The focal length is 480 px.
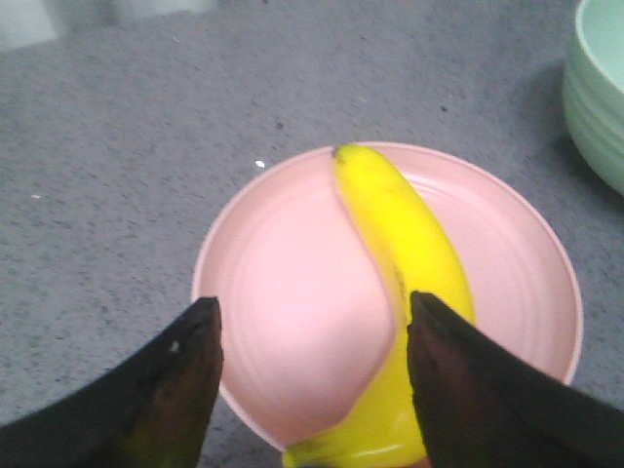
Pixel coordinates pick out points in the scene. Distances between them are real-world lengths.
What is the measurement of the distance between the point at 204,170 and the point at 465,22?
0.977ft

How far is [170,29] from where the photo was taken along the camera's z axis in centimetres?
46.3

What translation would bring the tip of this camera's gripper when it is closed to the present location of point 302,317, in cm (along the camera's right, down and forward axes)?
(-0.5, 2.4, 15.2)

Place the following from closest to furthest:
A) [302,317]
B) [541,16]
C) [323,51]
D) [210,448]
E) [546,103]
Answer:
[210,448]
[302,317]
[546,103]
[323,51]
[541,16]

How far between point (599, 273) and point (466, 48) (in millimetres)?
240

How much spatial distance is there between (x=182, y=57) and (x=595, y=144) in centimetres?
33.4

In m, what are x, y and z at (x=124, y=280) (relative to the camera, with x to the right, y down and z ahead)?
(-0.112, 0.039, 0.287)

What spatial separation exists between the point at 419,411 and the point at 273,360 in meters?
0.15

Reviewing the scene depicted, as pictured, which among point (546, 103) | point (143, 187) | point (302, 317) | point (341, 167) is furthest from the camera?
point (546, 103)

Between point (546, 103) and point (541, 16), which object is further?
point (541, 16)

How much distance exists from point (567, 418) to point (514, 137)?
13.10 inches

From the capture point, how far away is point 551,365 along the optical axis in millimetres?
239

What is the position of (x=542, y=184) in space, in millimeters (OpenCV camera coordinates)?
(158, -20, 332)

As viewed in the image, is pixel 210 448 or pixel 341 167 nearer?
pixel 210 448

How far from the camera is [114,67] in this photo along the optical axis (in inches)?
16.67

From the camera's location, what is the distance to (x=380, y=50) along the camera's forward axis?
437mm

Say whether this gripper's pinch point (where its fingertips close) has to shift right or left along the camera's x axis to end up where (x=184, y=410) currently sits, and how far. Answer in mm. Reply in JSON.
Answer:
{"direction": "left", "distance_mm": 22}

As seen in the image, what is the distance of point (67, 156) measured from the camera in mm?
355

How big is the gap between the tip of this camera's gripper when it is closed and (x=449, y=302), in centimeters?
12.7

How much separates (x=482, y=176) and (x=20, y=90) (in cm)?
37.3

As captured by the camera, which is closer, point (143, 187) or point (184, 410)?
point (184, 410)

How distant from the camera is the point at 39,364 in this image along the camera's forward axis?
0.26 m

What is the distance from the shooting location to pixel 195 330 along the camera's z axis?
0.09 m

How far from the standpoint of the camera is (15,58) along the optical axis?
434 millimetres

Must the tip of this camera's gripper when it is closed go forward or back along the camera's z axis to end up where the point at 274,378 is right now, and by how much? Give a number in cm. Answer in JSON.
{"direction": "forward", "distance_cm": 12.7}

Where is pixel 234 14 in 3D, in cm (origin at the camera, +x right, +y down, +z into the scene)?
(-7.8, -19.9, 48.0)

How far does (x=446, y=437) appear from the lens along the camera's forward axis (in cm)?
9.1
